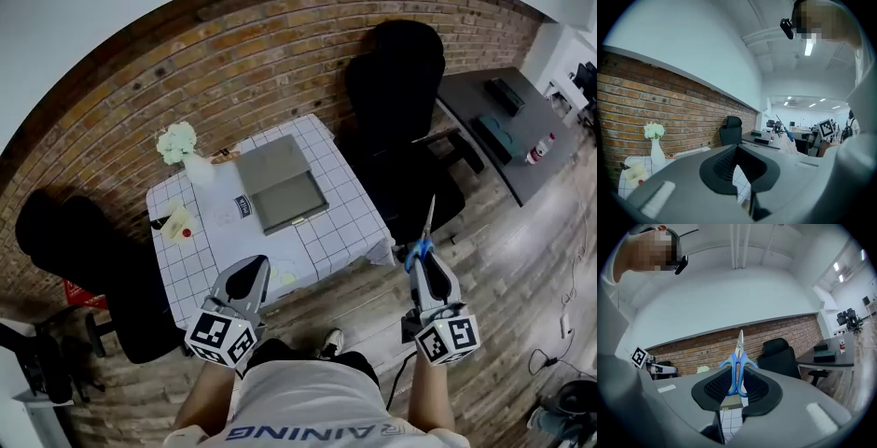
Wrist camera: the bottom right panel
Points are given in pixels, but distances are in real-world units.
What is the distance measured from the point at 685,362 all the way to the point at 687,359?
0.199ft

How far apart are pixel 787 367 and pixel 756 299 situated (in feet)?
3.26

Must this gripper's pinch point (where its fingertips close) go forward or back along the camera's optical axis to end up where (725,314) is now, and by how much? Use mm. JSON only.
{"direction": "forward", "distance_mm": 686}

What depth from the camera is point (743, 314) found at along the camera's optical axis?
800 mm

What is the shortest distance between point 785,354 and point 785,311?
650 millimetres

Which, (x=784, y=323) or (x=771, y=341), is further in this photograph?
(x=784, y=323)

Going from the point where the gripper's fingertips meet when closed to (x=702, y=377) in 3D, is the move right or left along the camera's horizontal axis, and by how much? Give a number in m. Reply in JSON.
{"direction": "left", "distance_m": 0.034}

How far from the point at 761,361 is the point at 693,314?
104.3cm

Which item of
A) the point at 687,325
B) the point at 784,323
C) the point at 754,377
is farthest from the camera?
the point at 784,323

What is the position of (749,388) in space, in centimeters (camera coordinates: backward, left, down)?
(-8.0, -1.8, 7.8)

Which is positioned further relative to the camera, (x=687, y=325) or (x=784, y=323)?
(x=784, y=323)

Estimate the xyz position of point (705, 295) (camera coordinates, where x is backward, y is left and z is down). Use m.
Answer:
(-0.867, 0.480, -0.600)

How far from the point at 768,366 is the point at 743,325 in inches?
22.32

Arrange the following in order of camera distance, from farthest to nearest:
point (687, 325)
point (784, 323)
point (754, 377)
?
point (784, 323), point (687, 325), point (754, 377)

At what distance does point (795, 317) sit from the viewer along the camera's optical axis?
100.1cm

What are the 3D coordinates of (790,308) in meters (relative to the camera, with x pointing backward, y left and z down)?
(-0.884, -0.879, -0.444)

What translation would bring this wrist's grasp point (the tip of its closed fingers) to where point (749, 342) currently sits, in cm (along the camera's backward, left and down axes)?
(-74.6, -16.1, 4.5)

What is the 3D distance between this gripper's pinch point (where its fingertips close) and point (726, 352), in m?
0.74

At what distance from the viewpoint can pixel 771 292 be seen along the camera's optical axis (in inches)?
37.07

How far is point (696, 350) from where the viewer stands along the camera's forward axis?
0.80 metres

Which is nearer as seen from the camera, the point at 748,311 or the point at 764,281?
the point at 748,311

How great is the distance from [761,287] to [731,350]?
3.729 ft

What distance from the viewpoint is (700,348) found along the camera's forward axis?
2.652 ft

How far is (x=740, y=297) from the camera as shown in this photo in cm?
87.9

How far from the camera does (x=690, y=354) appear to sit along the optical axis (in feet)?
2.55

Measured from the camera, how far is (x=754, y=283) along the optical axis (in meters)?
0.98

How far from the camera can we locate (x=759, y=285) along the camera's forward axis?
3.209 feet
